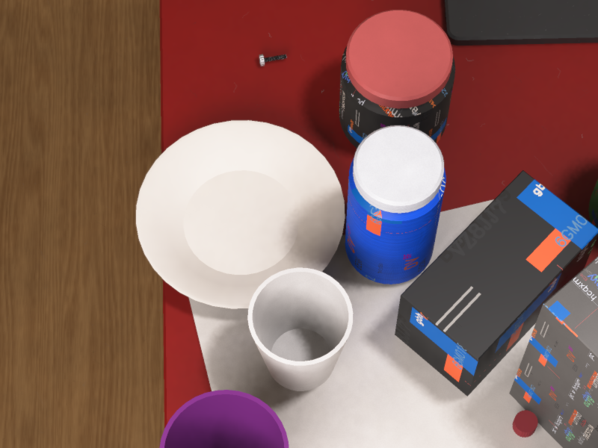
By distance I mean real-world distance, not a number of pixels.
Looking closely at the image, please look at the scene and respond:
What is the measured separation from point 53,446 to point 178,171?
786 millimetres

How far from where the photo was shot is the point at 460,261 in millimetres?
1042

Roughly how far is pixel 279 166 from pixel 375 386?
0.616ft

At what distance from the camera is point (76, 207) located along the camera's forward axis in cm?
197.3

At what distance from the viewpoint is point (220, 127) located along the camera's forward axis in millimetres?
1153

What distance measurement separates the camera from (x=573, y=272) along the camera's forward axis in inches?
42.72

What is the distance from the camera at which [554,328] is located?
0.94 metres

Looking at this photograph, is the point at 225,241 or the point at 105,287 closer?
the point at 225,241

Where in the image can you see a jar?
(394, 204)

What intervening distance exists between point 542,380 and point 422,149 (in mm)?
175

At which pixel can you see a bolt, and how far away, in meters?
[270, 59], 1.198 meters

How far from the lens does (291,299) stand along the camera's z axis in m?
1.06

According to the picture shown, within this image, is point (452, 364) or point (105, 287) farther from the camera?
point (105, 287)

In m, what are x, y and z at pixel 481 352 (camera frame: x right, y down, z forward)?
(0.123, 0.087, 1.013)

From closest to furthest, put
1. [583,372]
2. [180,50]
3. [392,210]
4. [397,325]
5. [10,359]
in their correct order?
1. [583,372]
2. [392,210]
3. [397,325]
4. [180,50]
5. [10,359]

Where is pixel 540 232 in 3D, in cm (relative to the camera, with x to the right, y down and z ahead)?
(16.9, 0.6, 105.1)

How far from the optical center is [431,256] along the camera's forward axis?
112.1 centimetres

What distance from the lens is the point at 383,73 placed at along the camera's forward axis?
1088mm

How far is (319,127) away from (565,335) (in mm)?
324
